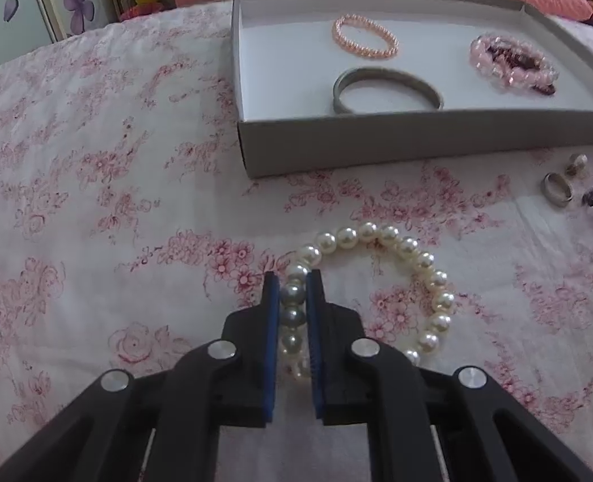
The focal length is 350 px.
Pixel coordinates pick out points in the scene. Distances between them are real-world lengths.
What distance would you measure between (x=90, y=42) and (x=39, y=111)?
12.1 centimetres

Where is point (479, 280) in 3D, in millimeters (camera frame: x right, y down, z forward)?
(79, 19, 135)

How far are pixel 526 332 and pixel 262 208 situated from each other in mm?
131

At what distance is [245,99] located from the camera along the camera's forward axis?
0.20 meters

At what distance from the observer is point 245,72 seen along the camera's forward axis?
21.5 centimetres

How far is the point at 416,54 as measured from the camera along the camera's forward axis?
230mm

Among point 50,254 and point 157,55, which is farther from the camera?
point 157,55

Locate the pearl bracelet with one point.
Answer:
(385, 286)

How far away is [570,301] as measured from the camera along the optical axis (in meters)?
0.12

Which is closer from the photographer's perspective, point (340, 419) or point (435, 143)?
point (340, 419)

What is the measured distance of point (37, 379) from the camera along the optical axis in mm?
111

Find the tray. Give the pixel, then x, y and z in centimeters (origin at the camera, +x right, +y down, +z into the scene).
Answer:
(435,147), at (7.1, -4.6, 16.2)

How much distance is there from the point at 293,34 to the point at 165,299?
227 mm

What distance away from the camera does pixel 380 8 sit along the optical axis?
268 mm

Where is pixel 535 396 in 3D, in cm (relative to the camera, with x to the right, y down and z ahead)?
(9.5, 6.6, 10.6)

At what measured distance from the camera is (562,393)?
4.10 inches

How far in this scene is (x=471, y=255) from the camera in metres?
0.14

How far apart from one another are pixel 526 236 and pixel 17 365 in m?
0.25

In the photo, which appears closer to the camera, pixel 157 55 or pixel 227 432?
pixel 227 432
